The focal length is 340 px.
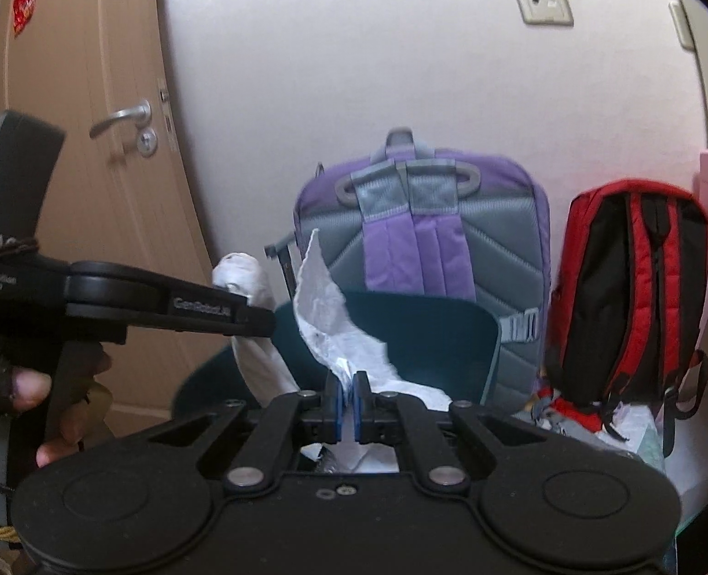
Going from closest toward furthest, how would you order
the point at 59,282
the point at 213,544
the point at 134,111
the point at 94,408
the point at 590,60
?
1. the point at 213,544
2. the point at 59,282
3. the point at 94,408
4. the point at 590,60
5. the point at 134,111

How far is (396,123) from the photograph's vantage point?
0.492 metres

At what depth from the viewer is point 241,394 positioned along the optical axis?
292mm

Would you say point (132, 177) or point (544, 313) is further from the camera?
point (132, 177)

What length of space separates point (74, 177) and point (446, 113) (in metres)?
0.819

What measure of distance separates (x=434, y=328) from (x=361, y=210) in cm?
14.1

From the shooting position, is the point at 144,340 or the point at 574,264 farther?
the point at 144,340

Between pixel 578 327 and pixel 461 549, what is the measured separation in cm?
48.7

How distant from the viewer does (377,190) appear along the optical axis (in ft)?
1.106

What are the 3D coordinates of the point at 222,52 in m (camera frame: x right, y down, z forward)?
(-0.255, -0.462, 0.509)

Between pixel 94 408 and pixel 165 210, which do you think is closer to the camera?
pixel 94 408

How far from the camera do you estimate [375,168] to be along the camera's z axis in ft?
1.084

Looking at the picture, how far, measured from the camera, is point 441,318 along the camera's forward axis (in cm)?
31.5

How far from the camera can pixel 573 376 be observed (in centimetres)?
41.5

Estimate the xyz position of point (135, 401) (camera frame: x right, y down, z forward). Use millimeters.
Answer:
(-714, 369, 896)

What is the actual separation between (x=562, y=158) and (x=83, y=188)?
96.8cm

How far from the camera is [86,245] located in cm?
65.1

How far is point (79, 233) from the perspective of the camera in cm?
63.8

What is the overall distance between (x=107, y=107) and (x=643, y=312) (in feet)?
3.383

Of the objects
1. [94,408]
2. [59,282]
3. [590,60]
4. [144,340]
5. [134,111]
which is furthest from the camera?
[144,340]

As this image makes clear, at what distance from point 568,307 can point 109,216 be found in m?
0.908

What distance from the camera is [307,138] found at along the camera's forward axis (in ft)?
1.810

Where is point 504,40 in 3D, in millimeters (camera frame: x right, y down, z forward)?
(223, -367, 366)
